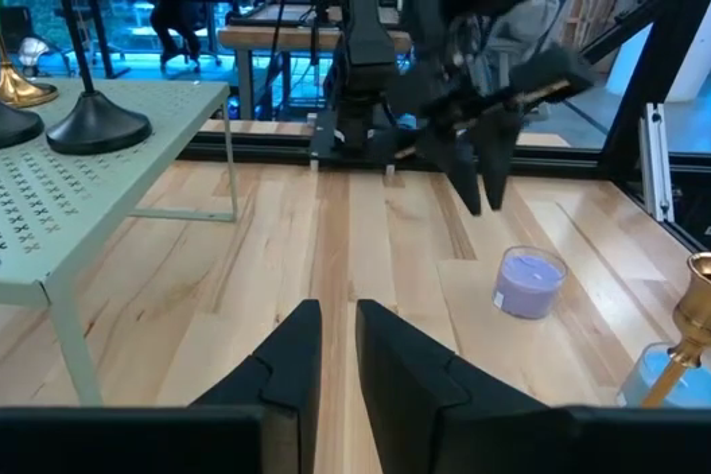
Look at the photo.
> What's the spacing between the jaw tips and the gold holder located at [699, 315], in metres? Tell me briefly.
0.159 meters, roughly.
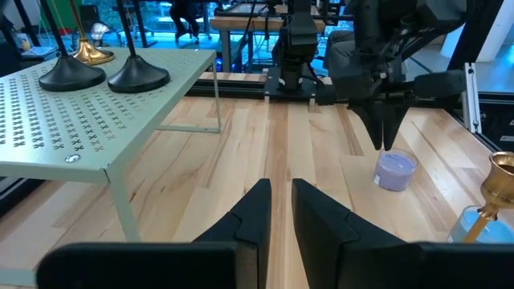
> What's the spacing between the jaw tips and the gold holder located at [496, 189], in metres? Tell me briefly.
0.159 meters, roughly.
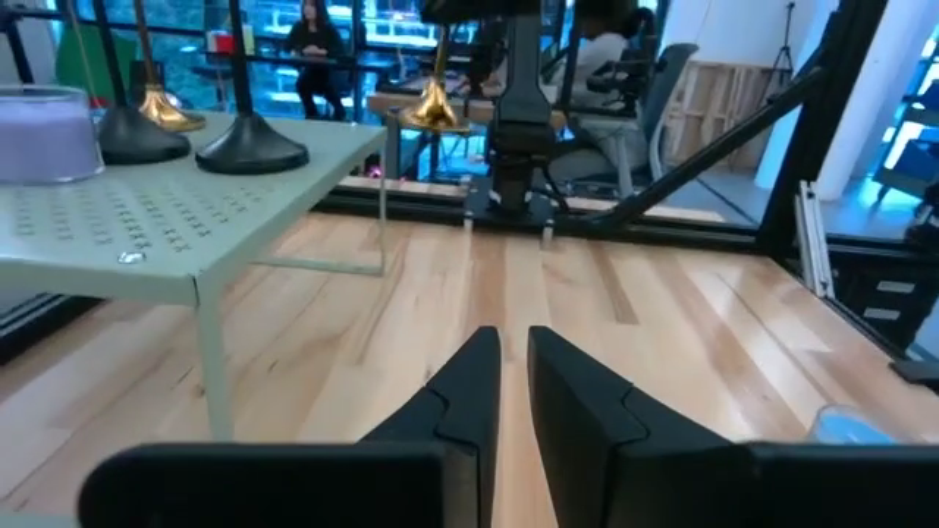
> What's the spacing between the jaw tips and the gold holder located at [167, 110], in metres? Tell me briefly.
0.393 meters, roughly.
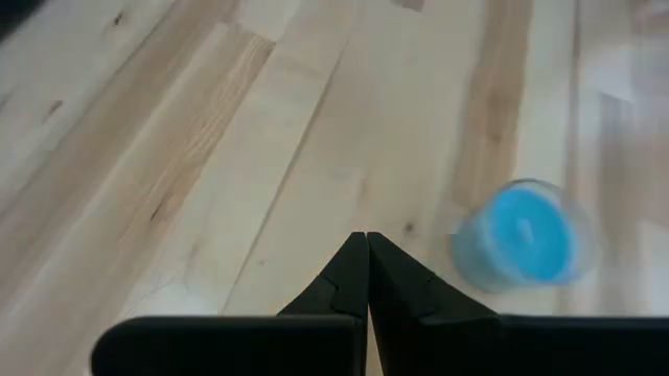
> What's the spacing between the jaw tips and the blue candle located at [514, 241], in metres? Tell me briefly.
0.089 meters, roughly.
